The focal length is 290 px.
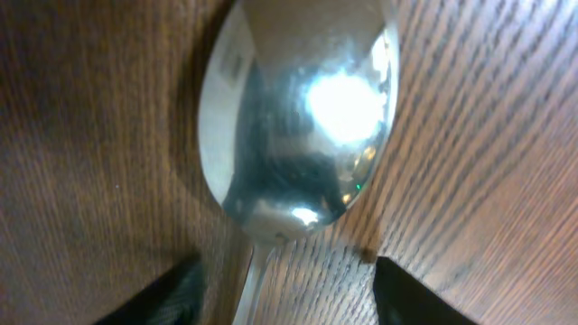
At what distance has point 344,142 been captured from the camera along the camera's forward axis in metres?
0.064

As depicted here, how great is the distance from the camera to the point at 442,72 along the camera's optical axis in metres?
0.070

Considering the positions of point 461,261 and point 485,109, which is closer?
point 485,109

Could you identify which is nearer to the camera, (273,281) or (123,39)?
(123,39)

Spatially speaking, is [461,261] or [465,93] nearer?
[465,93]

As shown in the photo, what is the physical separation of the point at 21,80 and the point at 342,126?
0.240ft

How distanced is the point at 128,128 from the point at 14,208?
44 millimetres

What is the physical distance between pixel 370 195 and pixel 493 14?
5.2cm

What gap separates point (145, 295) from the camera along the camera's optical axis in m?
0.065

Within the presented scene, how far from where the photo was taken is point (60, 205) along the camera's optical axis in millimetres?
82

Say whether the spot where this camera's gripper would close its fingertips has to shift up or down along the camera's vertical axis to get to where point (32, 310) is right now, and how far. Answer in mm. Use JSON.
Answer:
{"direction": "down", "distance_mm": 18}

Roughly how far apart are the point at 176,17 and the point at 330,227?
0.069 m

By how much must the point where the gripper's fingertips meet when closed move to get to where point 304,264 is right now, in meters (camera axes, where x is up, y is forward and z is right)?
(0.000, 0.003, 0.006)

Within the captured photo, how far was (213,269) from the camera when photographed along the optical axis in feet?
0.318

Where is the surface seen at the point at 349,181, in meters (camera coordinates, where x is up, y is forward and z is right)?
(-0.005, 0.069, 0.015)

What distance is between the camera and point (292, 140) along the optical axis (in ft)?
0.205

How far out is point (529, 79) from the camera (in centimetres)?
7.2

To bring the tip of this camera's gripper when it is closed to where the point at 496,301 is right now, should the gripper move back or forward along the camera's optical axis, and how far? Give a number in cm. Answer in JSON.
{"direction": "forward", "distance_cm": 1.8}

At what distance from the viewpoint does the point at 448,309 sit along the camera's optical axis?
2.38 inches

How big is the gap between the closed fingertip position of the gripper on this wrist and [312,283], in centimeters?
1.5

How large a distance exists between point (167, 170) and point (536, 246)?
122 mm

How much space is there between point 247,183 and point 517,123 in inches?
2.86

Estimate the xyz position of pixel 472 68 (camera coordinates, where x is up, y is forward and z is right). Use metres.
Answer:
(0.022, 0.070, 0.045)

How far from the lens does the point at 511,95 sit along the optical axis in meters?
0.073

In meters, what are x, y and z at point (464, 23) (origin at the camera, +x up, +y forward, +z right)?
(0.031, 0.065, 0.040)
